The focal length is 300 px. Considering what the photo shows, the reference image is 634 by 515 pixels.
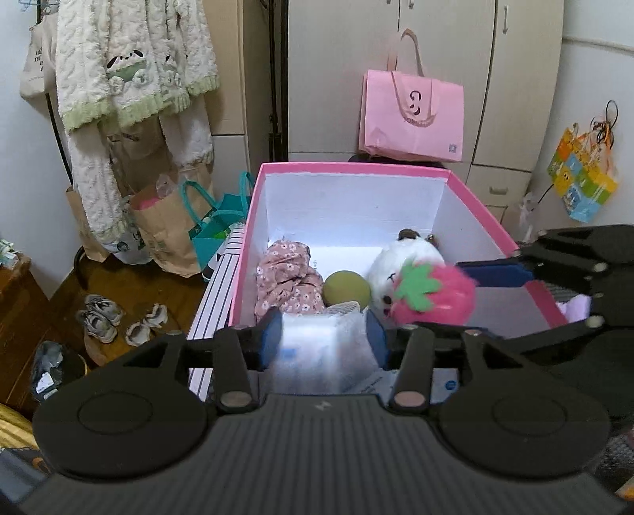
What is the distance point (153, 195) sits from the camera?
0.917 meters

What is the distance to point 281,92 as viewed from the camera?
0.871m

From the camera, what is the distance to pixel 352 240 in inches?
13.57

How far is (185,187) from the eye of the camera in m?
0.900

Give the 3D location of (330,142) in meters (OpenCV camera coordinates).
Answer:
(0.035, -0.354, 0.972)

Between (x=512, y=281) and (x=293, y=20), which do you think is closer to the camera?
(x=512, y=281)

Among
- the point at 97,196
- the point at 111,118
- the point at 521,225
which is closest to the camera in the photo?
the point at 111,118

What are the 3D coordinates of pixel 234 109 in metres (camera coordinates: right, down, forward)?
(-0.317, -0.505, 0.988)

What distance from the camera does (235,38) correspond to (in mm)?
812

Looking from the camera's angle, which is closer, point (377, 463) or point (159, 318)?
point (377, 463)

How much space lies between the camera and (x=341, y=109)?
899mm

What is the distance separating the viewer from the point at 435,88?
77.0 cm

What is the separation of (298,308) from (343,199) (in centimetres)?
13.6

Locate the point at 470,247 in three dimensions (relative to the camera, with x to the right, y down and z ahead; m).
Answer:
(0.146, 0.002, 0.261)

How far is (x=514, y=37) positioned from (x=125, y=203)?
1542mm

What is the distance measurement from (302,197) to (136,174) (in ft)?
3.777

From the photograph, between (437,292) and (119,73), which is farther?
(119,73)

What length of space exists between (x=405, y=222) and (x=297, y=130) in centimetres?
73.1

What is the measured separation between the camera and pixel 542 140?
92.8 centimetres

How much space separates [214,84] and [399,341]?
965mm

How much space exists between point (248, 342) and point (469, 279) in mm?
149

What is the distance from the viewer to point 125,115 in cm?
56.4

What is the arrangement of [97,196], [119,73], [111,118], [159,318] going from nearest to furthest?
[119,73], [111,118], [97,196], [159,318]
